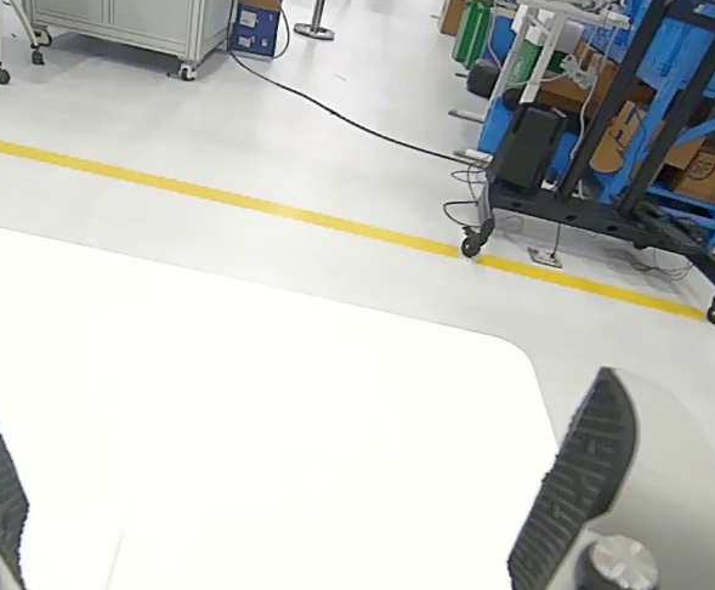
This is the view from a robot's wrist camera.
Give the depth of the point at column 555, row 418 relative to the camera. 5.2 ft
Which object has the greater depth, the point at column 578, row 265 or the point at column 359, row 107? the point at column 359, row 107
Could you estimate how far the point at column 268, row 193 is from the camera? 7.3 ft
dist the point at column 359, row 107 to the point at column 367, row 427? 10.3 ft
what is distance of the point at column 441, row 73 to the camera 14.7 ft
